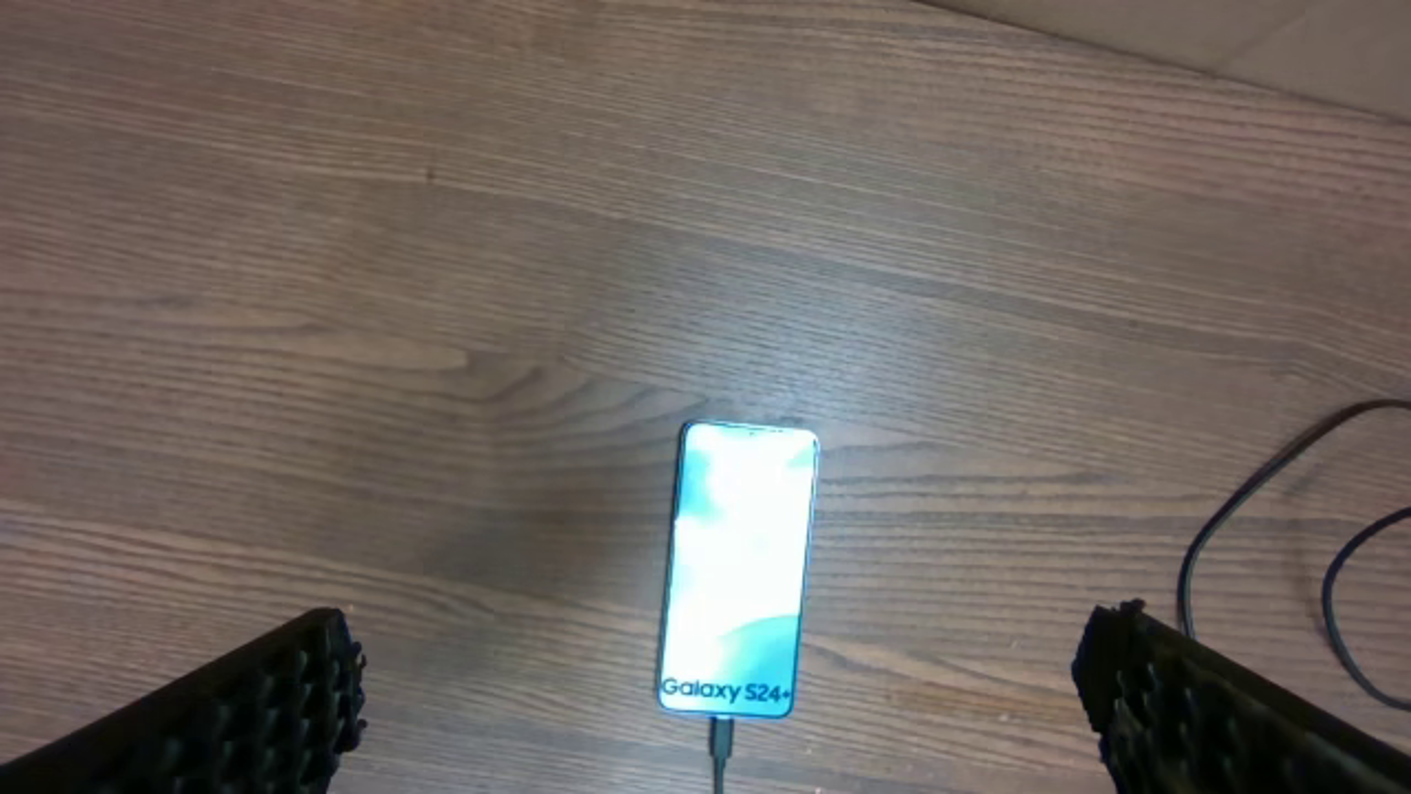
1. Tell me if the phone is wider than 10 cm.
No.
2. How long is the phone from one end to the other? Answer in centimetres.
15.8
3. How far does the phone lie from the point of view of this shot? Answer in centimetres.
39.2
